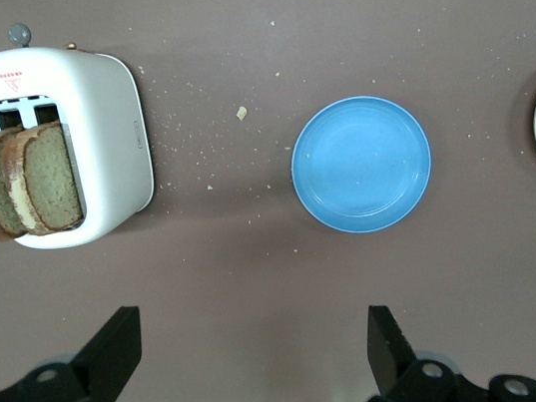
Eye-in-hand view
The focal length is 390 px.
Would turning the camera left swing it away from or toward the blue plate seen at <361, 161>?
away from
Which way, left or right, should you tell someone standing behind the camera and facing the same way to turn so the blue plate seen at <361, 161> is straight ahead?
right
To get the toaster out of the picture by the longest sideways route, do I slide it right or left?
right
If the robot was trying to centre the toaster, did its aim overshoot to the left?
no
